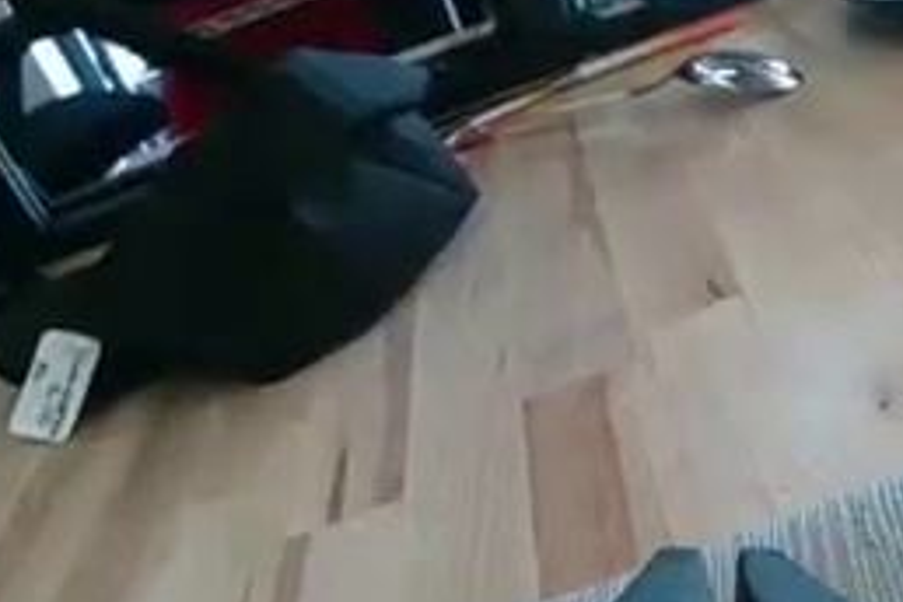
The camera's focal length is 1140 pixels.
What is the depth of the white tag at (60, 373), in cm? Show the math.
True span ~ 5.3 cm
Edges: (35, 438), (76, 334)
Span in pixels = sqrt((76 - 35)**2 + (438 - 334)**2) = 112 px
Depth = focal length * true span / span in pixels = 1140 * 5.3 / 112 = 53.9 cm
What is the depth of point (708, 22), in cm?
69.6
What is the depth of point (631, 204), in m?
0.50
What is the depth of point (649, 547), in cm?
31.7
